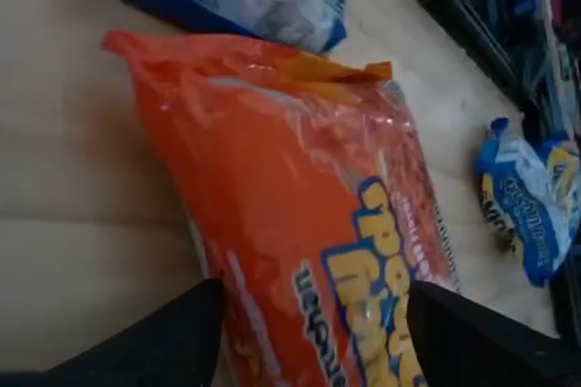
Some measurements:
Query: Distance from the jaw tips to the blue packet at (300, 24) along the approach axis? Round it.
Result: 2 in
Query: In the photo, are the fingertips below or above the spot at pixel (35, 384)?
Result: above
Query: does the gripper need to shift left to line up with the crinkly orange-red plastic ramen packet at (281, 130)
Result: yes
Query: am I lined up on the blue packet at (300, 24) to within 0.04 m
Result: no
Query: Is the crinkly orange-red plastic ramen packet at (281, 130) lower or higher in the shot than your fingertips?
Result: higher
